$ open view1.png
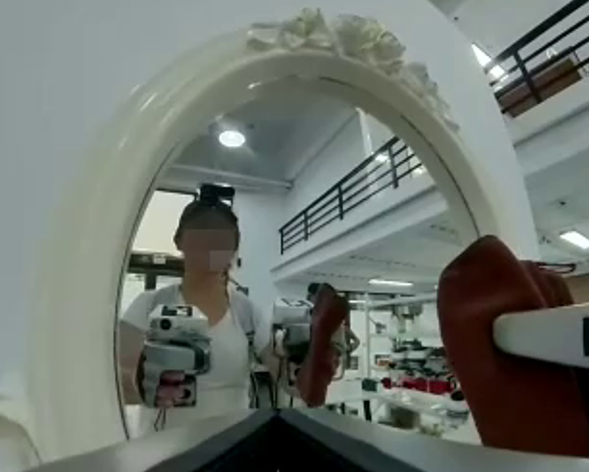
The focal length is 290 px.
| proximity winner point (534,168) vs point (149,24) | point (149,24) |
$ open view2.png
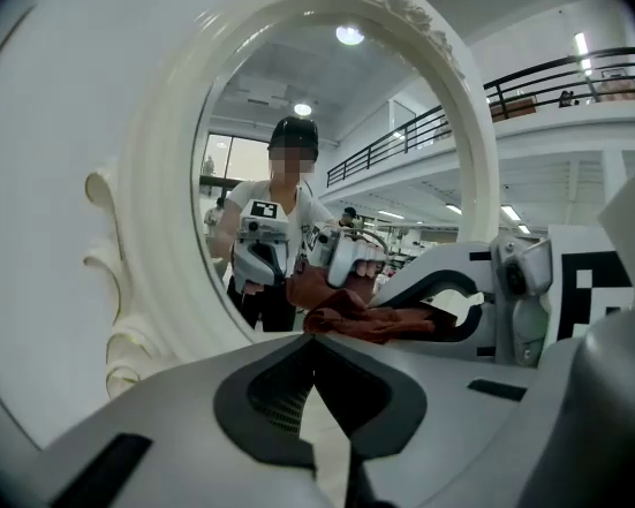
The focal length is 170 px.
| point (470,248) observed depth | 10 centimetres |
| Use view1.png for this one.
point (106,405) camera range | 14 centimetres |
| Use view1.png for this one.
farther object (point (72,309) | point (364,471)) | point (72,309) |
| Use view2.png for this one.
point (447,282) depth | 11 centimetres |
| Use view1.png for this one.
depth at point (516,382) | 13 centimetres |
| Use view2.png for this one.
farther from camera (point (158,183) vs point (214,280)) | point (214,280) |
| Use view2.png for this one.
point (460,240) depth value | 30 centimetres |
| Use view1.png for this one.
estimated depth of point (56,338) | 13 centimetres |
